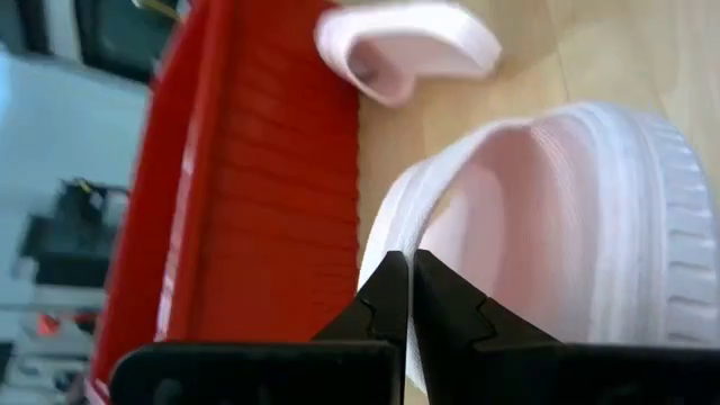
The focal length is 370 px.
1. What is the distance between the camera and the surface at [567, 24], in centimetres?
27.1 cm
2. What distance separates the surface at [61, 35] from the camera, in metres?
3.818 m
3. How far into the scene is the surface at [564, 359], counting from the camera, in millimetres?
35 mm
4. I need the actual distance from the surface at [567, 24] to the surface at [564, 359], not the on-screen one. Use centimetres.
31.2 cm
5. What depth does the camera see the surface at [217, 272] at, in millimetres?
317 mm
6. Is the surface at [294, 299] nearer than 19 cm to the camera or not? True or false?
false
